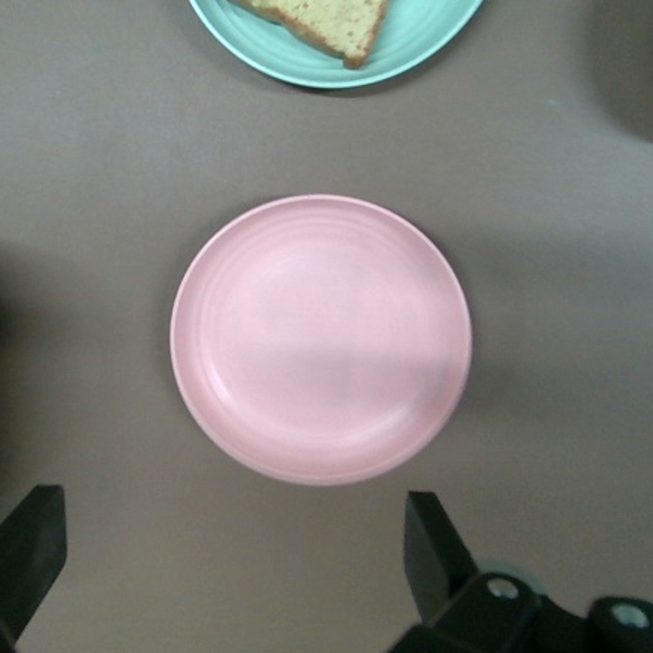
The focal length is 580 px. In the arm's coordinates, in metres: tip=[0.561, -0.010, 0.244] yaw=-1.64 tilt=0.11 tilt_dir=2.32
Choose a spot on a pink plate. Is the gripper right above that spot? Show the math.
Pink plate: pixel (322, 316)
Spot straight below the gripper: (284, 332)
Offset right in the picture ≈ 0.026 m
Offset up in the picture ≈ 0.012 m
Picture right, in the arm's axes = (cos(yaw), sin(yaw)) = (cos(-1.64), sin(-1.64)) = (-0.069, -0.998)
Picture up, in the arm's axes = (-sin(yaw), cos(yaw)) = (0.998, -0.069)
Move = offset right * picture right + offset up * picture up = 0.026 * (-0.069, -0.998) + 0.012 * (0.998, -0.069) = (0.010, -0.027) m
Goal = tip + move = (0.561, -0.010) + (0.010, -0.027) = (0.571, -0.037) m
Length of the move = sqrt(0.010^2 + (-0.027)^2) = 0.029 m
Lined up (within 0.02 m)? 0.029 >= 0.02, so no
